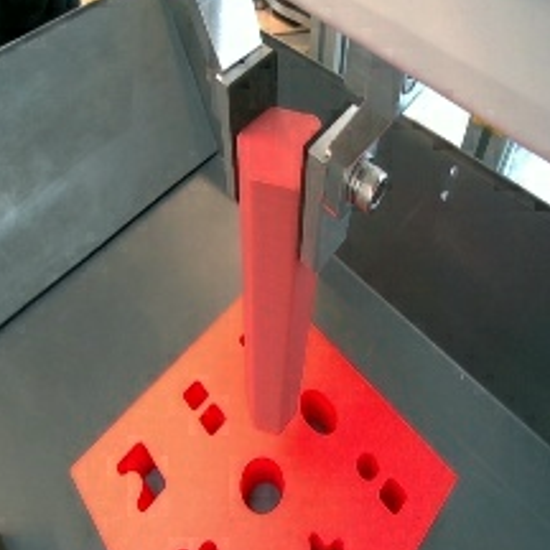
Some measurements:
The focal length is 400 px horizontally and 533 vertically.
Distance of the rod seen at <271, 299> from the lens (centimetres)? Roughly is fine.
16 cm
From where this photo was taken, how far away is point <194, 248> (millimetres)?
507 mm
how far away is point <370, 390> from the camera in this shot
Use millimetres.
354 mm
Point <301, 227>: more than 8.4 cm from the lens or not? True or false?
true
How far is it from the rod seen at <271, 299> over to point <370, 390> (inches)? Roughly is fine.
9 in
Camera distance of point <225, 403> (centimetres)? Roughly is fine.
35 cm
